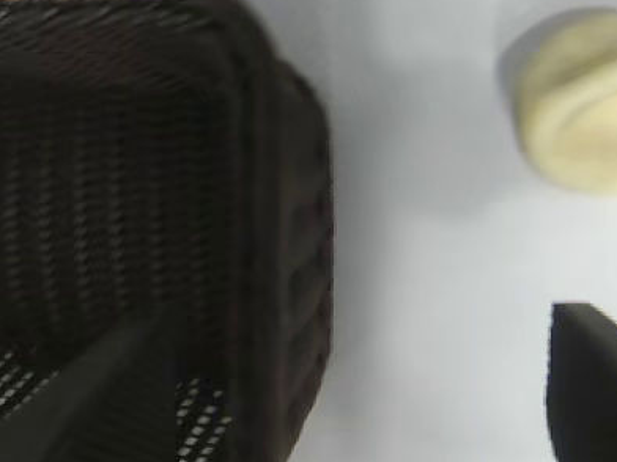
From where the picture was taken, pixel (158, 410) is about 5 inches away.
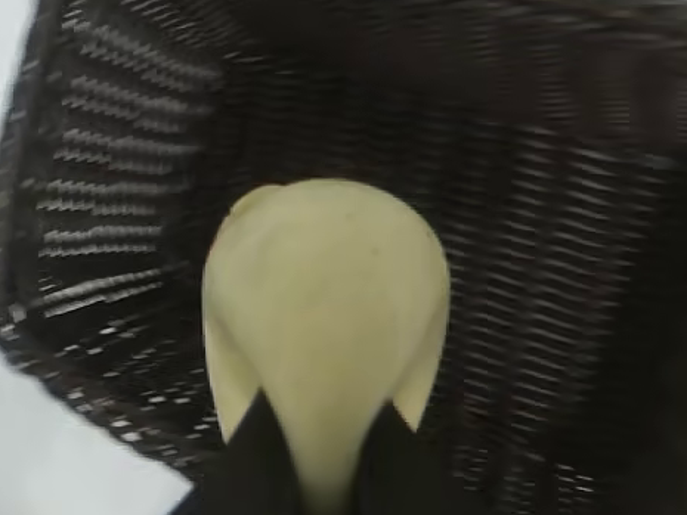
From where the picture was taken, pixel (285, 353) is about 4 inches away.
